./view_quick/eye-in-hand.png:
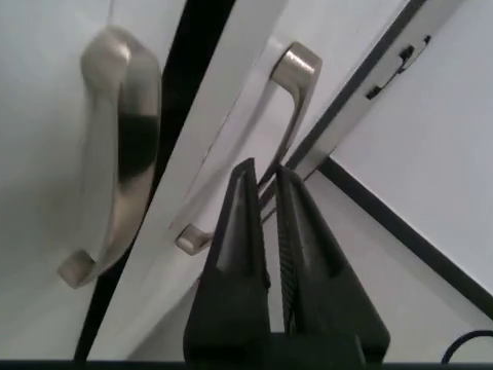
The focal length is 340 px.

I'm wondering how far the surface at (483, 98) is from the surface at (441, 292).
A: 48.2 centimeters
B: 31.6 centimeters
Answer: A
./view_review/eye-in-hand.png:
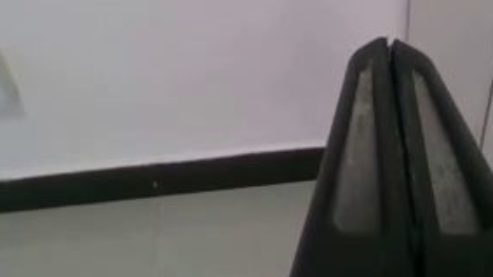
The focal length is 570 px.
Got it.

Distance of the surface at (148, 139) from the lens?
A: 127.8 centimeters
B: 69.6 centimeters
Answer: B
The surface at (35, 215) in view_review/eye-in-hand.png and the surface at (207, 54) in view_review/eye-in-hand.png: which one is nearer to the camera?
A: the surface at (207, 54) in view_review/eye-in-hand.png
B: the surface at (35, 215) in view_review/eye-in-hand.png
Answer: A
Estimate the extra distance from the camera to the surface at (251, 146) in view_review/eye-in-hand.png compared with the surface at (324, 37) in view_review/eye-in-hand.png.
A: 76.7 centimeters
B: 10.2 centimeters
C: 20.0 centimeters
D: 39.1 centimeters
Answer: B
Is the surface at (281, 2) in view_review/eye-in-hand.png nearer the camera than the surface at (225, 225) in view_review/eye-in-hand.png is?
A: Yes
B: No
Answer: A
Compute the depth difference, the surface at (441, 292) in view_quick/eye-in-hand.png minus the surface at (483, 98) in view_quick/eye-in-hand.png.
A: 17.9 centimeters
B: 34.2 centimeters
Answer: A
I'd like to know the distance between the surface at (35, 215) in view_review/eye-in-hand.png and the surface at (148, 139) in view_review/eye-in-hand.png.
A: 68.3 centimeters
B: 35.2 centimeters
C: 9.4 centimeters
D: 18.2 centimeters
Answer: D
